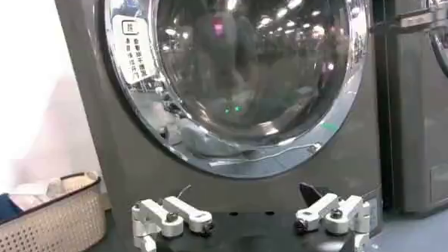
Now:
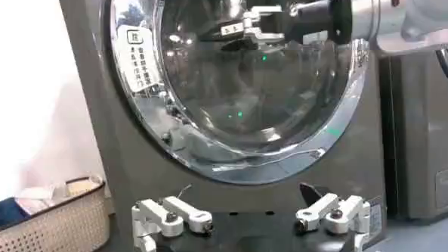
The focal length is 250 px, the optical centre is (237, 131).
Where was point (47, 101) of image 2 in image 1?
[41, 95]
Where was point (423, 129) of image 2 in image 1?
[419, 122]
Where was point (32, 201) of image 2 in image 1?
[26, 197]
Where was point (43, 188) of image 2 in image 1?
[37, 184]
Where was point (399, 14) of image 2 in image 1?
moved
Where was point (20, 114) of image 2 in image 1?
[12, 109]
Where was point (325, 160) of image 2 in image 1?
[321, 155]
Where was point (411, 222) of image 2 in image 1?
[406, 216]
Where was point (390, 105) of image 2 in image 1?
[387, 100]
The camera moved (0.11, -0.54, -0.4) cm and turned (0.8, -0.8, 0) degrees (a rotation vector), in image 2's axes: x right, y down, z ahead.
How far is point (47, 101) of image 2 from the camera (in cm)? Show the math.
In image 1: (41, 95)
Lens distortion: small
Without the rotation = (41, 95) rotated by (-0.8, 0.8, 0) degrees = (47, 99)
Parallax in y = 99 - 101 = -2 px, too small to triangulate
Depth by eye ~ 98.0 cm
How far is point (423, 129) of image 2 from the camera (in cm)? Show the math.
In image 1: (419, 122)
Lens distortion: small
Without the rotation = (419, 122) rotated by (-0.8, 0.8, 0) degrees = (424, 125)
Parallax in y = 125 - 129 = -4 px, too small to triangulate
Depth by eye ~ 68.7 cm
